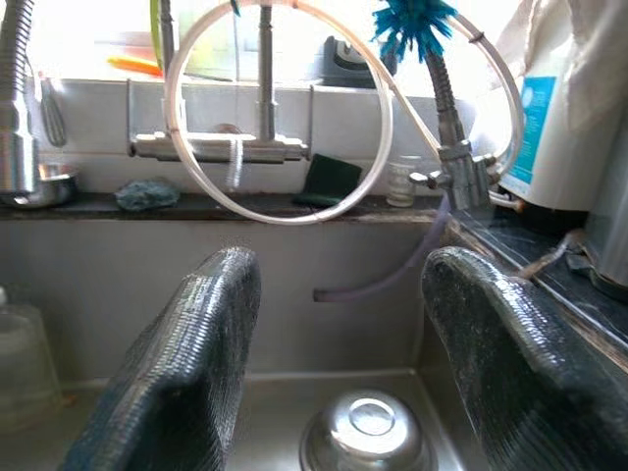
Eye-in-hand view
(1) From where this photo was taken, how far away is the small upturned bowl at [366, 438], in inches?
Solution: 15.3
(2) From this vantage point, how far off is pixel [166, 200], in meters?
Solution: 0.421
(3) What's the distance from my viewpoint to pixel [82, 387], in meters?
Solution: 0.474
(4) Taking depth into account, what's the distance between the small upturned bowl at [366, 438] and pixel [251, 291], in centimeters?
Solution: 35.7
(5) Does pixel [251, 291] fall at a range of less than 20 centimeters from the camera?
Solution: yes
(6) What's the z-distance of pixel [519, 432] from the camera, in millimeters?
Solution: 62
